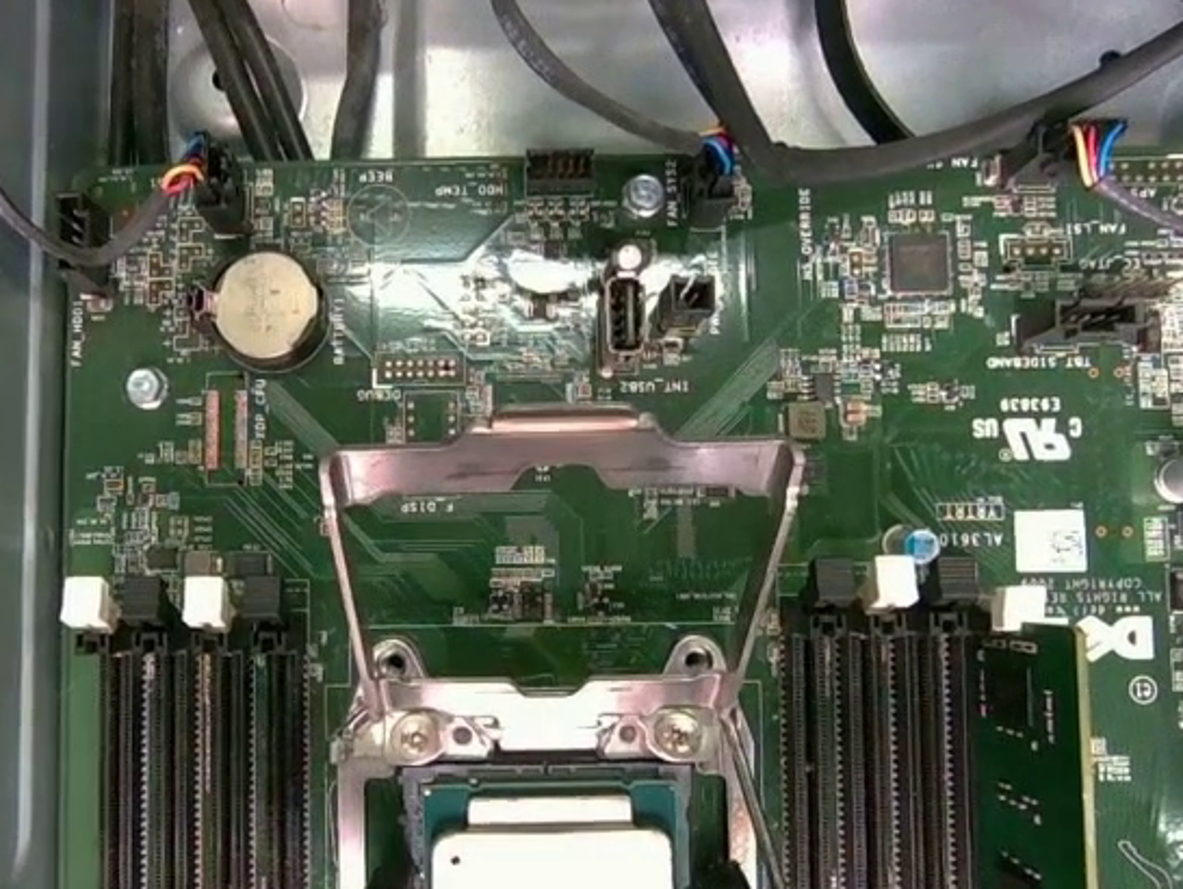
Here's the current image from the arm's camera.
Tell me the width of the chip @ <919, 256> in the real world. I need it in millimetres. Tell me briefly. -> I'd say 11 millimetres.
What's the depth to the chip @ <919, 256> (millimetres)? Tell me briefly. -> 161 millimetres from the camera.
